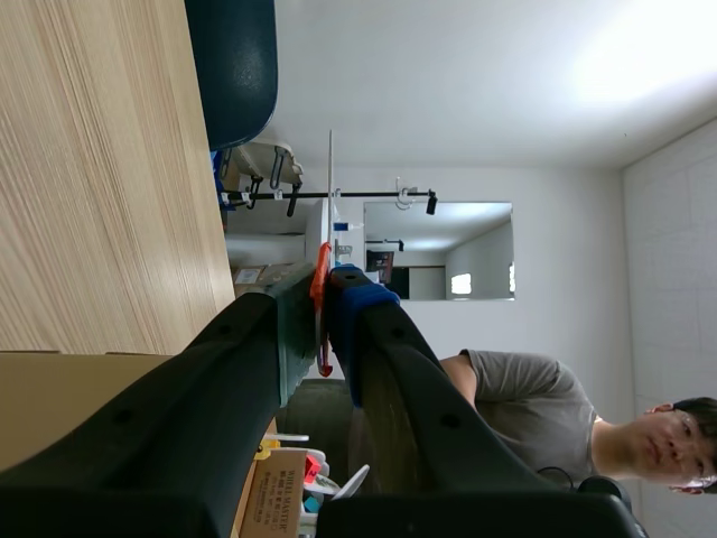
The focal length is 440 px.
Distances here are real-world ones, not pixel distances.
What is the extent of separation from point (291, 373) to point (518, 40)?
5.441 feet

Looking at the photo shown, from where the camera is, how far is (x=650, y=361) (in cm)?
240.6

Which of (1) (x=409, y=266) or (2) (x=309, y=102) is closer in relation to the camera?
(2) (x=309, y=102)

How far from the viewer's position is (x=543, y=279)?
8.587 ft

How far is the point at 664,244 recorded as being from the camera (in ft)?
7.495

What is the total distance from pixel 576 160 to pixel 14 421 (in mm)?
2802

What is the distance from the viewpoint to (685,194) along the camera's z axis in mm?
2137

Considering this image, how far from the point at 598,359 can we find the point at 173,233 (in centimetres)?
273.3

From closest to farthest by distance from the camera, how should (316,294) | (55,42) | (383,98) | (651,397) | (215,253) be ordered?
(316,294), (55,42), (215,253), (383,98), (651,397)

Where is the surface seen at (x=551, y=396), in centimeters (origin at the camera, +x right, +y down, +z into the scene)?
(38.8, 26.9, 90.3)

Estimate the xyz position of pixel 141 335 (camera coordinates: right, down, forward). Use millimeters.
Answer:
(-180, 55, 349)

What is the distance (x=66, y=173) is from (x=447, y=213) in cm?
255.0

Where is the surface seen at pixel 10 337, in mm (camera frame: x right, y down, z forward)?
(-180, 36, 219)

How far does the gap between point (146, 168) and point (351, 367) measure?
32.2cm

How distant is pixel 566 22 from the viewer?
4.489 ft

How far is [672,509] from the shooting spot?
225.5 centimetres

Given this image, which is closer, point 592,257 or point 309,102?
point 309,102

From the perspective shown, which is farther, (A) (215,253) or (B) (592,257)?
(B) (592,257)

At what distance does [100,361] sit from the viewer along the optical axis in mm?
189

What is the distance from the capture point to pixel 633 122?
6.656 ft

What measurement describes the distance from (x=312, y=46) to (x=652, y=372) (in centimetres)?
239.6

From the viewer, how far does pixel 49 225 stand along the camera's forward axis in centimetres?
24.6

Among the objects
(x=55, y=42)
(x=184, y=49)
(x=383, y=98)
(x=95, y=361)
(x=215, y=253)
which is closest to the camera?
(x=95, y=361)
